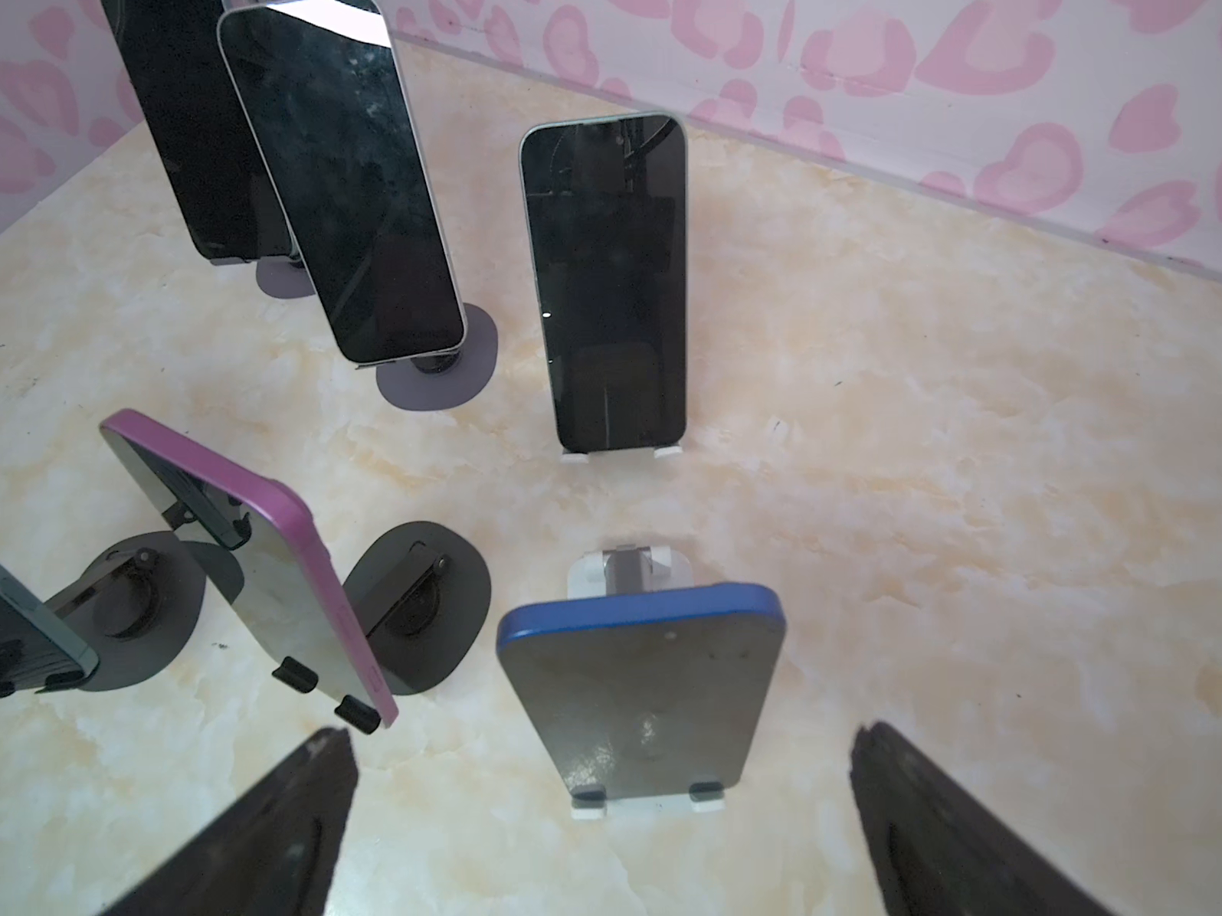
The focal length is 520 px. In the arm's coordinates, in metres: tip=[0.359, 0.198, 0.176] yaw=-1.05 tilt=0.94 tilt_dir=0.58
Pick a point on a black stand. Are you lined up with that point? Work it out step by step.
Black stand: pixel (131, 607)
Where the gripper would land if lowered vertically: (623, 751)
Error right in the image ≈ -0.277 m
Error up in the image ≈ 0.063 m
Image right, in the arm's axes = (cos(yaw), sin(yaw)) = (cos(-1.05), sin(-1.05)) = (0.498, -0.867)
Image up, in the arm's axes = (-sin(yaw), cos(yaw)) = (0.867, 0.498)
Move = error right · image right + error up · image up = -0.277 · (0.498, -0.867) + 0.063 · (0.867, 0.498) = (-0.083, 0.272) m
Goal = tip + move = (0.359, 0.198) + (-0.083, 0.272) = (0.276, 0.470) m
Distance to move = √((-0.083)² + 0.272²) = 0.284 m
Lined up (within 0.02 m)? 0.284 ≥ 0.02, so no
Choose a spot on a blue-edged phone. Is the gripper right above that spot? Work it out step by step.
Blue-edged phone: pixel (641, 675)
Where the gripper would land if lowered vertically: (623, 751)
Error right in the image ≈ 0.008 m
Error up in the image ≈ 0.017 m
Image right, in the arm's axes = (cos(yaw), sin(yaw)) = (cos(-1.05), sin(-1.05)) = (0.498, -0.867)
Image up, in the arm's axes = (-sin(yaw), cos(yaw)) = (0.867, 0.498)
Move = error right · image right + error up · image up = 0.008 · (0.498, -0.867) + 0.017 · (0.867, 0.498) = (0.019, 0.002) m
Goal = tip + move = (0.359, 0.198) + (0.019, 0.002) = (0.378, 0.200) m
Distance to move = √(0.019² + 0.002²) = 0.019 m
Lined up (within 0.02 m)? 0.019 < 0.02, so yes
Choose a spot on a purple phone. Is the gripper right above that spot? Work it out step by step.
Purple phone: pixel (263, 553)
Where the gripper would land if lowered vertically: (623, 751)
Error right in the image ≈ -0.099 m
Error up in the image ≈ 0.046 m
Image right, in the arm's axes = (cos(yaw), sin(yaw)) = (cos(-1.05), sin(-1.05)) = (0.498, -0.867)
Image up, in the arm's axes = (-sin(yaw), cos(yaw)) = (0.867, 0.498)
Move = error right · image right + error up · image up = -0.099 · (0.498, -0.867) + 0.046 · (0.867, 0.498) = (-0.009, 0.109) m
Goal = tip + move = (0.359, 0.198) + (-0.009, 0.109) = (0.350, 0.307) m
Distance to move = √((-0.009)² + 0.109²) = 0.109 m
Lined up (within 0.02 m)? 0.109 ≥ 0.02, so no
